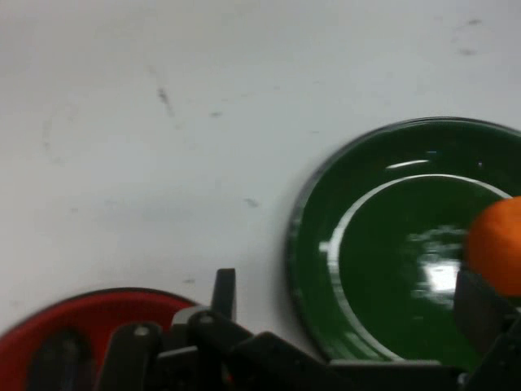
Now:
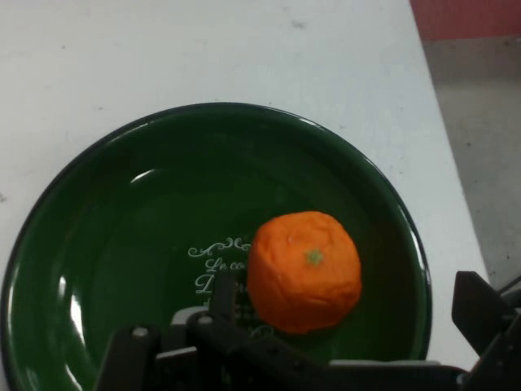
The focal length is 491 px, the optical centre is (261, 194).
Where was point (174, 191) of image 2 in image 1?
[390, 190]
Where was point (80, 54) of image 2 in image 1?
[290, 91]
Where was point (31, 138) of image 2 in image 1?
[267, 157]
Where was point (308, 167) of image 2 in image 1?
[503, 164]
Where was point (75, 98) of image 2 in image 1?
[294, 125]
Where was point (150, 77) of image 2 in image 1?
[350, 104]
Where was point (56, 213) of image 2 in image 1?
[313, 208]
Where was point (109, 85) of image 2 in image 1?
[318, 112]
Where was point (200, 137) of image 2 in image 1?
[408, 146]
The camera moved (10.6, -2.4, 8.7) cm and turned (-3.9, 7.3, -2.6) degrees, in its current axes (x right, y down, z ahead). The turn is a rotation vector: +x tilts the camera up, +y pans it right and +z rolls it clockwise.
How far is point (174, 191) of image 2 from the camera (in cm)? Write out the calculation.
Same point in image 1: (390, 190)
Lens distortion: small
With the camera's turn undone = (390, 190) rotated by (3.9, -7.3, 2.6) degrees = (326, 161)
Shift in x = 326 − 174 = 152 px
Pixels from centre = 326 − 261 = 65 px
Depth = (focal length × move right − pixels from centre × move ahead) ÷ shift = (491 × 10.6 − 65 × 8.7) ÷ 152 = (5204.6 − 565.5) ÷ 152 = 4639.1 ÷ 152 = 30.5 cm
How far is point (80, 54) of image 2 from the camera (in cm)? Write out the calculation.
Same point in image 1: (290, 91)
Lens distortion: small
With the camera's turn undone = (290, 91) rotated by (3.9, -7.3, 2.6) degrees = (233, 56)
Shift in x = 233 − 80 = 153 px
Pixels from centre = 233 − 261 = -28 px
Depth = (focal length × move right − pixels from centre × move ahead) ÷ shift = (491 × 10.6 − (-28) × 8.7) ÷ 153 = (5204.6 − (-243.6)) ÷ 153 = 5448.2 ÷ 153 = 35.6 cm
